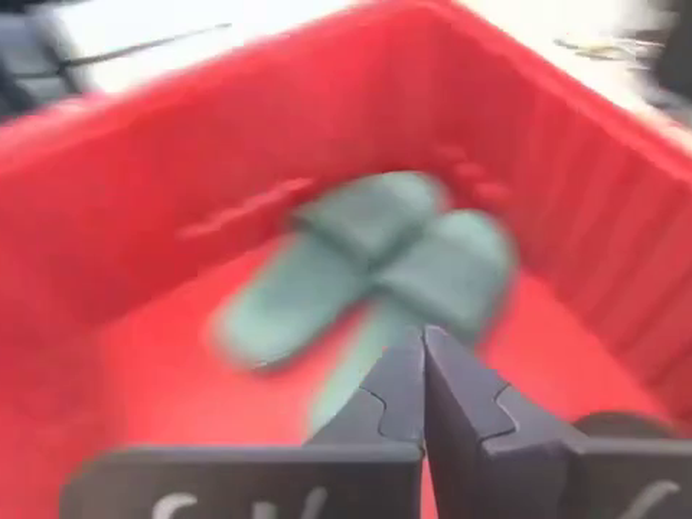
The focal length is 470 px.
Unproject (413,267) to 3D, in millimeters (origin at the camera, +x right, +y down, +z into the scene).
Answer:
(57, 7, 389)

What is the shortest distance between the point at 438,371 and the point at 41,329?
0.370m

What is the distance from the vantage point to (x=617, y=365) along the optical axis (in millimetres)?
366

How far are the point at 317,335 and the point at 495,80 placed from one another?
9.67 inches

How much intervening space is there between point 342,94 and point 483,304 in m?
0.215

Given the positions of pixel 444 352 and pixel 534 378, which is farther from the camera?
pixel 534 378

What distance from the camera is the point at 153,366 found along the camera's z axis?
0.412 metres

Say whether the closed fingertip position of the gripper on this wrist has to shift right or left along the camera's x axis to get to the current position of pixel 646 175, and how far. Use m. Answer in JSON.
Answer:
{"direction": "right", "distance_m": 0.156}

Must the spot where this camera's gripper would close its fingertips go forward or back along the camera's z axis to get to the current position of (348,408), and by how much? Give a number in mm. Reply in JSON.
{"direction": "back", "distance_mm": 40}

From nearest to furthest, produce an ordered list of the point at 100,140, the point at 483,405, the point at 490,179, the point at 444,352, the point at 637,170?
the point at 483,405 < the point at 444,352 < the point at 637,170 < the point at 100,140 < the point at 490,179

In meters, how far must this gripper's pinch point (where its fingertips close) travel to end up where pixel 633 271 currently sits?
0.264

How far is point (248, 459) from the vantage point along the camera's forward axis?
0.116 ft

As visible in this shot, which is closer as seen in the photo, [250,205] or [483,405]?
[483,405]

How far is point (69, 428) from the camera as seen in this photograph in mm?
336

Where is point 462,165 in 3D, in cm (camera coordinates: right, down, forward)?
(10.9, -8.8, 43.0)

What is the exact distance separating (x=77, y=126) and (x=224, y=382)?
21.9 centimetres

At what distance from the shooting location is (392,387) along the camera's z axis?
7.4 centimetres

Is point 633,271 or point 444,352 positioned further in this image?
point 633,271

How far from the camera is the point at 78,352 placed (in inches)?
15.69

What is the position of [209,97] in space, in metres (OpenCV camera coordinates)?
(-0.098, -0.118, 0.349)

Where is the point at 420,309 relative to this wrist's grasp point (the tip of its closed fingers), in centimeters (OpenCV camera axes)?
(4.3, 2.1, 27.2)

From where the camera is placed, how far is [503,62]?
318 mm

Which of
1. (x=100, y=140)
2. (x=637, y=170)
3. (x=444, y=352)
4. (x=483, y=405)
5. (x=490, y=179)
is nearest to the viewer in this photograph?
(x=483, y=405)

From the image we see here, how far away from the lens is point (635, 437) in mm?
306

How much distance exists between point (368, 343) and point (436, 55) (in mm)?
243

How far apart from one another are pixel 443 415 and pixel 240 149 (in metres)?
0.354

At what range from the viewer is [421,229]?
42.4 cm
